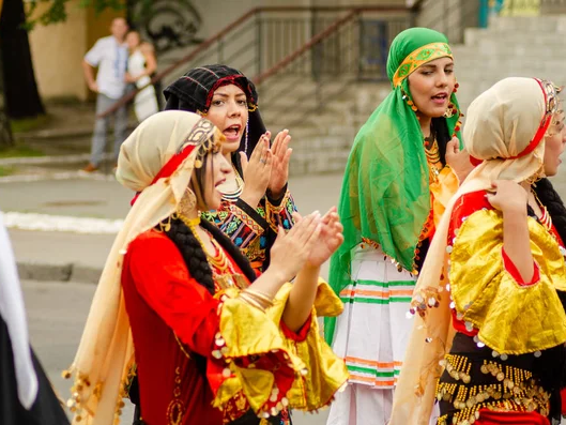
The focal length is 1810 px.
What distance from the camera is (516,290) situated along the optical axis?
236 inches

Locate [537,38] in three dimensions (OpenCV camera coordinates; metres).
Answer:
(3.50, -2.40, 24.85)

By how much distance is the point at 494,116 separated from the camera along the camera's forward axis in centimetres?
628

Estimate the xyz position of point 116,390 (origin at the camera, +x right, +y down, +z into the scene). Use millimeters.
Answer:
(-524, 558, 5669)

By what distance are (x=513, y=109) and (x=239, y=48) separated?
27283 millimetres

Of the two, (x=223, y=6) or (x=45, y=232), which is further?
(x=223, y=6)

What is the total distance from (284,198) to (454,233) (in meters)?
1.31

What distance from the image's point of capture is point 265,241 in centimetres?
736

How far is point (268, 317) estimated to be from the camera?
17.4 ft

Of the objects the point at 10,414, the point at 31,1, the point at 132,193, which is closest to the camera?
the point at 10,414

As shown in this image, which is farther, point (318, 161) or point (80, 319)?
point (318, 161)

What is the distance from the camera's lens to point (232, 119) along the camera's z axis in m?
7.58

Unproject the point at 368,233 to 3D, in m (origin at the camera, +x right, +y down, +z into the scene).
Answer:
(0.40, 0.10, 8.47)

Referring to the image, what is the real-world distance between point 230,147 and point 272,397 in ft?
7.39

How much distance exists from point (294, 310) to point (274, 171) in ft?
5.79

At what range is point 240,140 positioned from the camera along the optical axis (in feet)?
25.4

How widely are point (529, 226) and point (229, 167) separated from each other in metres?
1.16

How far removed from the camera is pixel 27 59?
33702 mm

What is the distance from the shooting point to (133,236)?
545cm

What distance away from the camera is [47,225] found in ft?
63.8

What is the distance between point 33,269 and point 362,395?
28.2 feet

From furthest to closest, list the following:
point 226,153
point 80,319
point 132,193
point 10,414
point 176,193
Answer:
point 132,193 → point 80,319 → point 226,153 → point 176,193 → point 10,414
